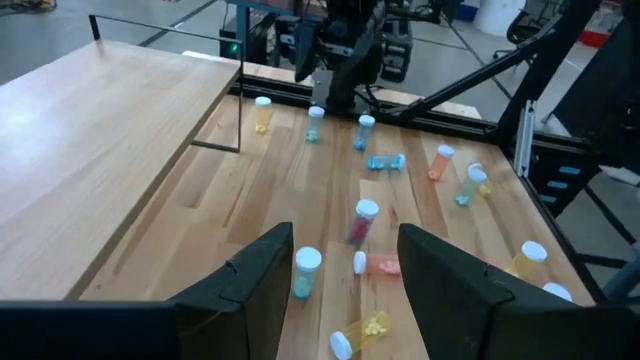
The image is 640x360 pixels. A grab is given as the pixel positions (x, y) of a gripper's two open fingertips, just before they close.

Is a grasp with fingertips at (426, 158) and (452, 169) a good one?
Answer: Yes

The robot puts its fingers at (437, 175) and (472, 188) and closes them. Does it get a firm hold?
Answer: No

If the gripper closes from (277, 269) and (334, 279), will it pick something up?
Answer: Yes

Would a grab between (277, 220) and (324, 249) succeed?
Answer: No

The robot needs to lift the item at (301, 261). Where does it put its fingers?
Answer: [[285, 269], [326, 279]]

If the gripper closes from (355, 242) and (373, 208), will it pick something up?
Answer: Yes

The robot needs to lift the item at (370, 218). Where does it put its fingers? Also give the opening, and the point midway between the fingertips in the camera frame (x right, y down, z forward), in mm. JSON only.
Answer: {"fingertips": [[344, 217], [379, 230]], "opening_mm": 47, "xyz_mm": [51, 52, 416]}

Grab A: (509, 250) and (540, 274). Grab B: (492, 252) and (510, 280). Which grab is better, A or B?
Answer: A

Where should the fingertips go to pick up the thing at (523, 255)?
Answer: [[504, 251], [540, 279]]

